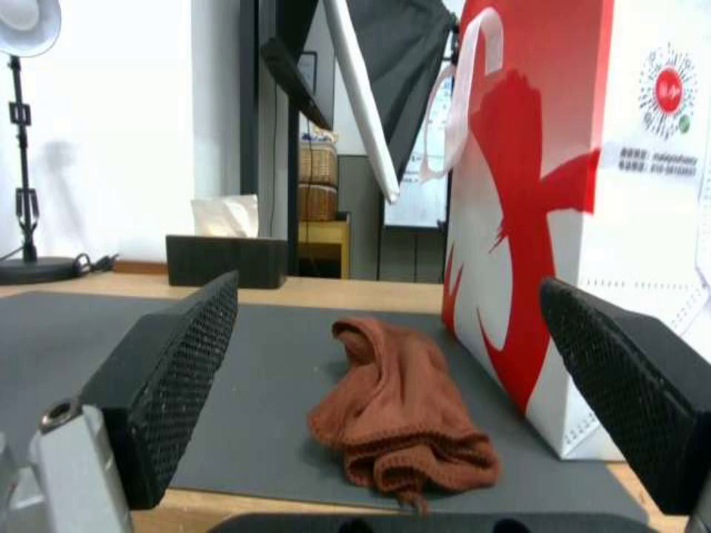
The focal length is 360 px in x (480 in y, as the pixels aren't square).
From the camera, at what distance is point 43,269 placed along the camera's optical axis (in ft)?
2.40

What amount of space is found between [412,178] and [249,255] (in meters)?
1.72

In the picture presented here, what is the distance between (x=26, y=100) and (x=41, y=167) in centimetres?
12.3

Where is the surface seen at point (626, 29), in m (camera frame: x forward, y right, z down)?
(0.258, 0.195, -0.128)

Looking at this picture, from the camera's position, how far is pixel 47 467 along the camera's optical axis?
5.5 centimetres

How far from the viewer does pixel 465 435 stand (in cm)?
25.0

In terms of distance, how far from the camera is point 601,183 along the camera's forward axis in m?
0.27

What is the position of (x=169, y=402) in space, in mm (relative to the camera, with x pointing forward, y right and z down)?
(75, -39, 21)

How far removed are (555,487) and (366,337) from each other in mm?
175

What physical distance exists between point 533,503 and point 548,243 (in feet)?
0.52

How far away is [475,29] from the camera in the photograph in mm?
347

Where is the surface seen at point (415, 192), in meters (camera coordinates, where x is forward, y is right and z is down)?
(2.295, 0.376, -0.355)

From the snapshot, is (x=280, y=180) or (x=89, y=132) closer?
(x=89, y=132)

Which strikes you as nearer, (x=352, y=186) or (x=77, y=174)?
(x=77, y=174)

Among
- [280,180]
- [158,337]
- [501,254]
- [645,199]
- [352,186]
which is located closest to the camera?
[158,337]

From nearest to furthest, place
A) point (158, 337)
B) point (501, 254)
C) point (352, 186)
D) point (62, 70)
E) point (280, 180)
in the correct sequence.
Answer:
point (158, 337) → point (501, 254) → point (62, 70) → point (280, 180) → point (352, 186)

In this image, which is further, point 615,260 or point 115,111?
point 115,111

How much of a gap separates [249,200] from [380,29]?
50.5 cm

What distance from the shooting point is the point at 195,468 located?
0.28 m

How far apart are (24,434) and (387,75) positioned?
0.88 m

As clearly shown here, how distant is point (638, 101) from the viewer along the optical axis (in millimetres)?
267

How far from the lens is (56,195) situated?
35.81 inches

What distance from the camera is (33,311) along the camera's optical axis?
0.57 metres
